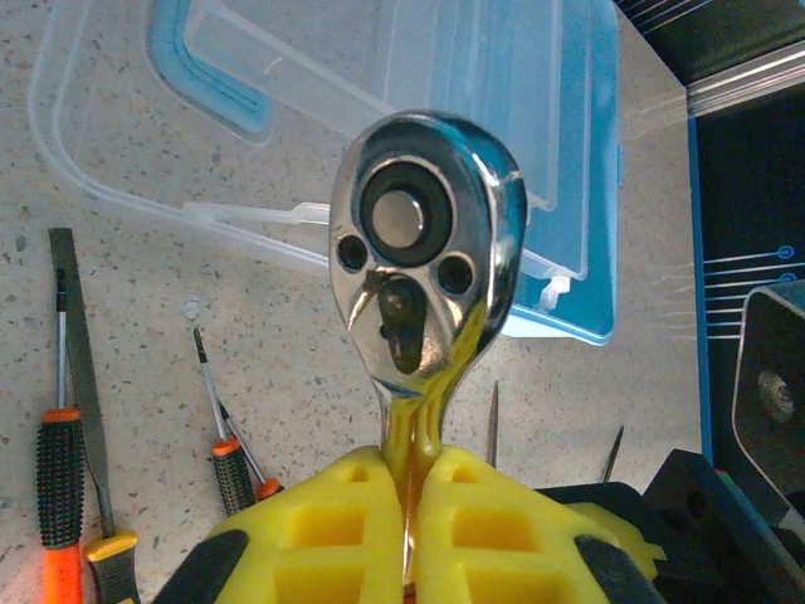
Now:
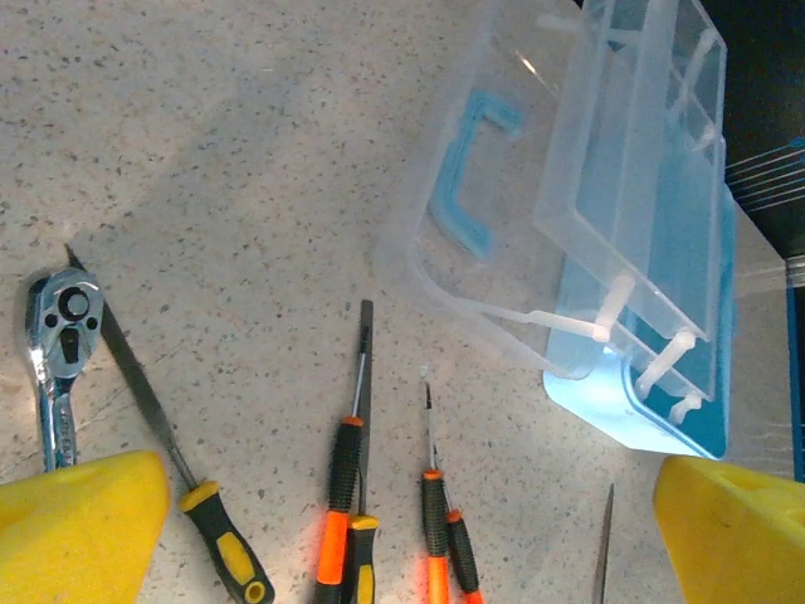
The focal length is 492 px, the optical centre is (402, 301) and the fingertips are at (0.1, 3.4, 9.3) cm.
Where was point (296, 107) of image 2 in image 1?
out of view
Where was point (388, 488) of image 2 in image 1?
[158, 482]
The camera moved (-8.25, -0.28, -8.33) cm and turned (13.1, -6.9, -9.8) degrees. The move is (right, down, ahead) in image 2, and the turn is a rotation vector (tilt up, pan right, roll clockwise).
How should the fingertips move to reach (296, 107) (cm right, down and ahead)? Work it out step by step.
In image 1: out of view, so can't triangulate
Depth ≈ 27.4 cm
Right of the camera = (x - centre x) * depth / focal length = (296 - 402) * 27.4 / 492 = -5.9 cm
Down from the camera = (y - centre y) * depth / focal length = (107 - 301) * 27.4 / 492 = -10.8 cm
From the fingertips = (right, down, depth) - fingertips = (-5.9, -10.8, 27.4) - (0.1, 3.4, 9.3) = (-6.0, -14.2, 18.1) cm
Between the fingers? no
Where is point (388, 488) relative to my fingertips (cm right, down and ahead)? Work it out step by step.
In image 1: (158, 482)
Lens distortion: small
Without the rotation = (158, 482) rotated by (-13.1, 6.9, 9.8) degrees = (169, 564)
Parallax in x = 169 - 388 = -219 px
Pixels from centre = 169 - 402 = -233 px
Depth = (focal length * move right - pixels from centre * move ahead) / parallax = (492 * (-8.25) - (-233) * (-8.33)) / (-219) = (-4059 - 1940.89) / (-219) = -5999.89 / (-219) = 27.4 cm
Right of the camera = (x - centre x) * depth / focal length = (388 - 402) * 27.4 / 492 = -0.8 cm
Down from the camera = (y - centre y) * depth / focal length = (488 - 301) * 27.4 / 492 = 10.4 cm
From the fingertips = (right, down, depth) - fingertips = (-0.8, 10.4, 27.4) - (0.1, 3.4, 9.3) = (-0.9, 7.0, 18.1) cm
Between the fingers? no
